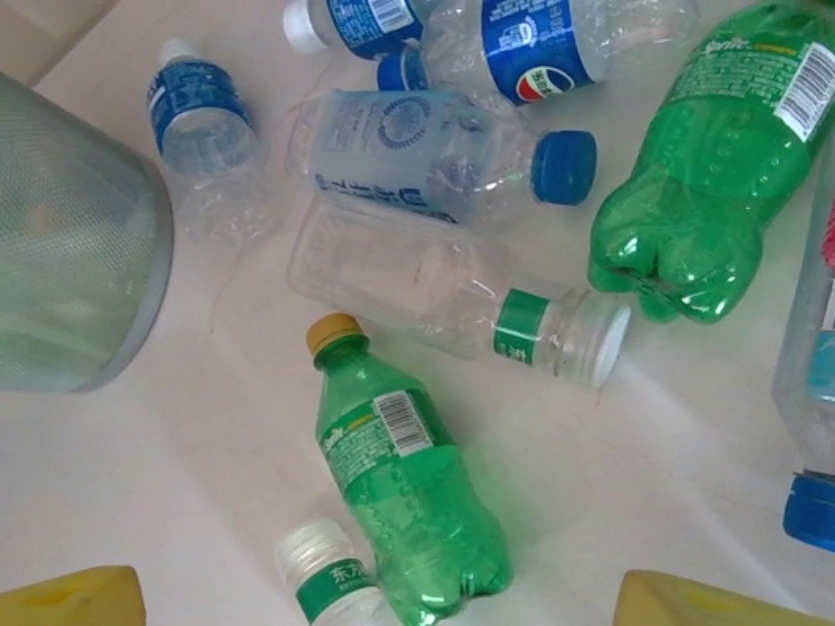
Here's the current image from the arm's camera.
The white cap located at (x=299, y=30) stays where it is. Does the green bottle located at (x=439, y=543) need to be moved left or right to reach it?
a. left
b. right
a.
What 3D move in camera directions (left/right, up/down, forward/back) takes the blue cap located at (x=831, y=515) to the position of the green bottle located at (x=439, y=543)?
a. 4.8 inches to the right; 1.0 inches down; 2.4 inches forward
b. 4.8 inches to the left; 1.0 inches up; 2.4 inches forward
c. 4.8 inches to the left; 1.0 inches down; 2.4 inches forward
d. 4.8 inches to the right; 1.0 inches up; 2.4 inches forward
c.
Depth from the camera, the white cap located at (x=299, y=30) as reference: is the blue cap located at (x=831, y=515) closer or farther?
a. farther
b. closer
b.
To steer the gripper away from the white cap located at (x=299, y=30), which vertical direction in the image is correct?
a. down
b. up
a.
